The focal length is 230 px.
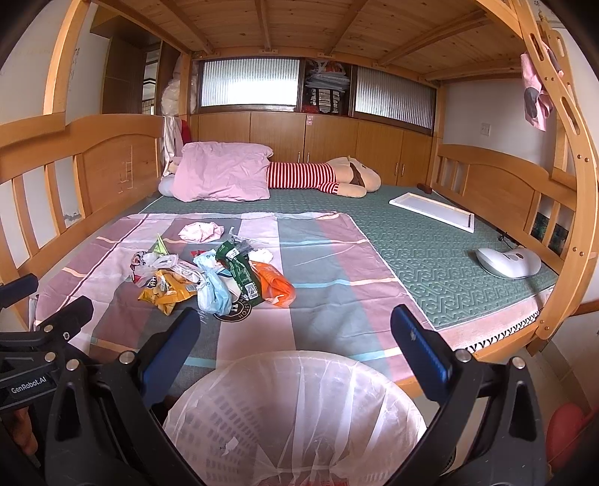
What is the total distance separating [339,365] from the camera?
24.9 cm

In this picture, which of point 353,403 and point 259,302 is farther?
point 259,302

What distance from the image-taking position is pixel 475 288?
0.513 metres

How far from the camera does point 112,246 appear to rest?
0.576 m

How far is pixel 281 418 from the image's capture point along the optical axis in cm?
27.8

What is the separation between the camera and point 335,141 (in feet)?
4.987

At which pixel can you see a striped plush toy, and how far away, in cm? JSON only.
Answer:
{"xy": [322, 178], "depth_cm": 126.3}

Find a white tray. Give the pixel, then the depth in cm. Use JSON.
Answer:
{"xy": [433, 213], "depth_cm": 108.4}

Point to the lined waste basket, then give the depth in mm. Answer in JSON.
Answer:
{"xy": [300, 419], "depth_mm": 274}

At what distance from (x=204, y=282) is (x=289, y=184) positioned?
0.943 metres

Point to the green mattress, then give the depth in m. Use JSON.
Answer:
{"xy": [431, 243], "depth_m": 0.759}

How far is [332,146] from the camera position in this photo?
1.536 metres

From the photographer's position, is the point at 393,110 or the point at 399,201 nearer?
the point at 399,201

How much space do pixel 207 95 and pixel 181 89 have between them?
215 millimetres

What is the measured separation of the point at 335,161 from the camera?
52.85 inches

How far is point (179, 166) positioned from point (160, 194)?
223 mm

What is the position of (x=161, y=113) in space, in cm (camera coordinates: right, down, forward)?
(-104.5, -98.6, 131.4)

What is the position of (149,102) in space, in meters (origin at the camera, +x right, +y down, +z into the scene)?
(-2.125, -1.991, 2.292)

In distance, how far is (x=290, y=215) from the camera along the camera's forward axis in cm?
89.1

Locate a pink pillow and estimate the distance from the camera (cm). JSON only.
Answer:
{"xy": [221, 176], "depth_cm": 104.2}

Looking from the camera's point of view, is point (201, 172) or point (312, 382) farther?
point (201, 172)

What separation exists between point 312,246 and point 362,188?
73.2 cm
